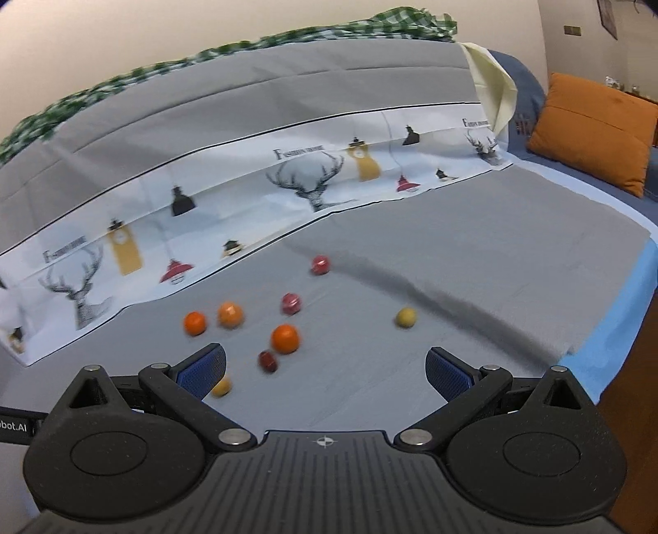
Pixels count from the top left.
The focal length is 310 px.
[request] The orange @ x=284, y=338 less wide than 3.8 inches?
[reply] Yes
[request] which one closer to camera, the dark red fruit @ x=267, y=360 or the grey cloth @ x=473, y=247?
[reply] The dark red fruit
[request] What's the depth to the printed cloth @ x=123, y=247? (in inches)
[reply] 23.0 inches
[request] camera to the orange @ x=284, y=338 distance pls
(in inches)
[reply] 15.1 inches
